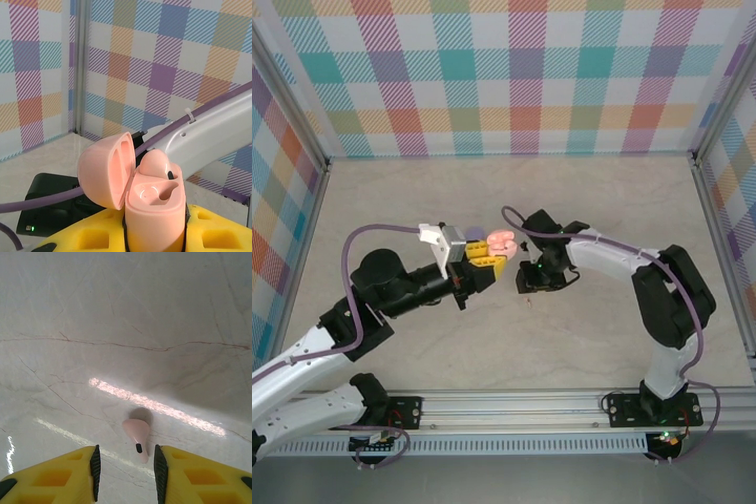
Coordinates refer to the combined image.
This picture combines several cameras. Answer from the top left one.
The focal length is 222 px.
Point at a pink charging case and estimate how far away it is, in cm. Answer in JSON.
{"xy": [154, 222], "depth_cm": 6.4}
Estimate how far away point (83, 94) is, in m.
0.897
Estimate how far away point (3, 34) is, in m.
0.583
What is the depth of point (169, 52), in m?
0.712
